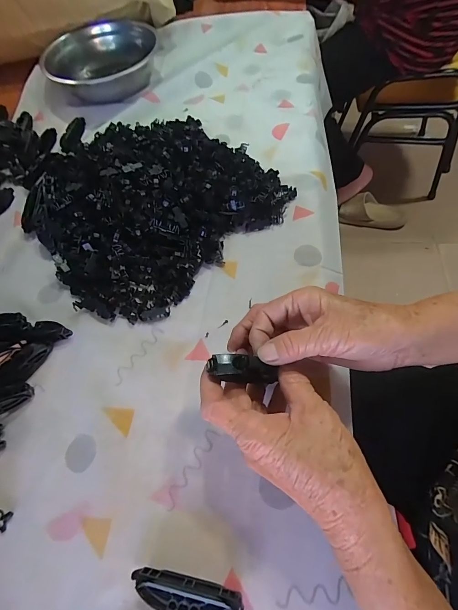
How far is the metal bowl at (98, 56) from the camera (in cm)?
57.4
